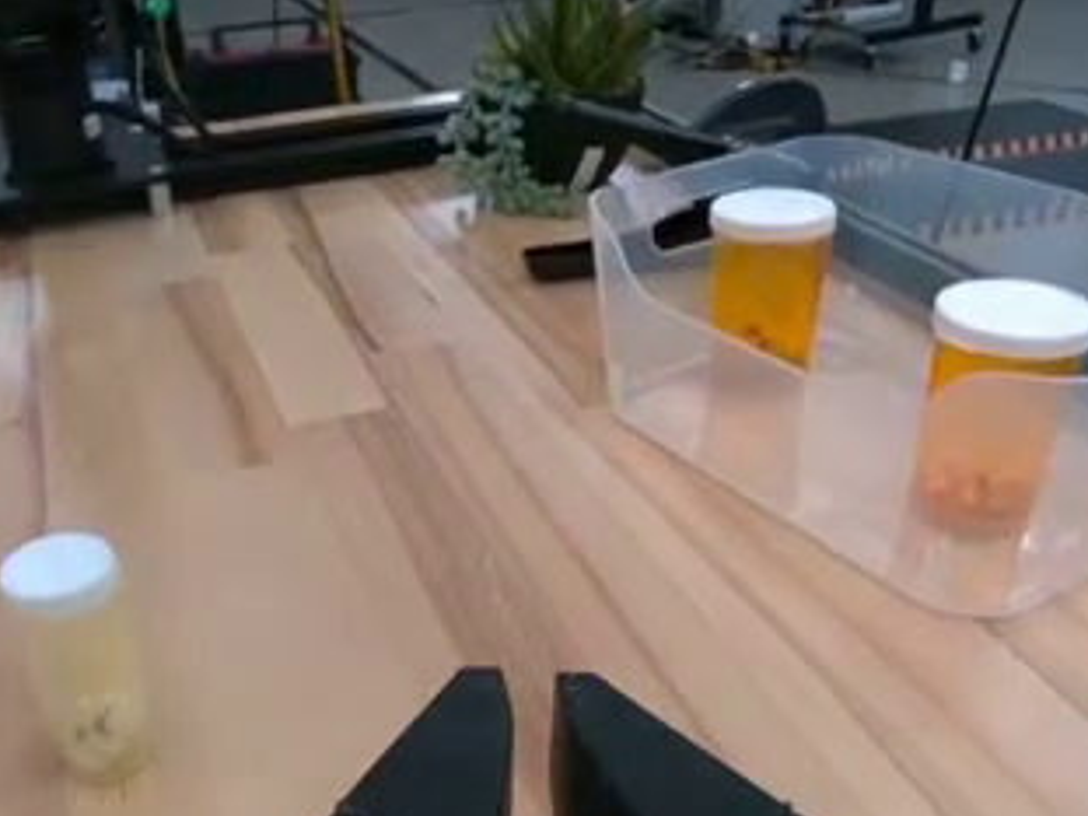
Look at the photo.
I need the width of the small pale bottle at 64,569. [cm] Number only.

2.7

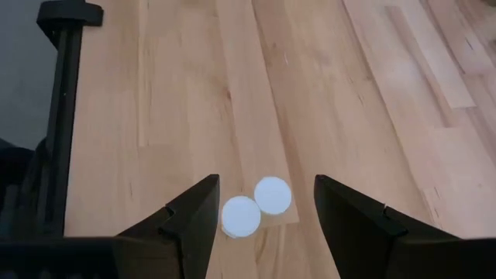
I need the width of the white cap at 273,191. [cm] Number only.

2.6

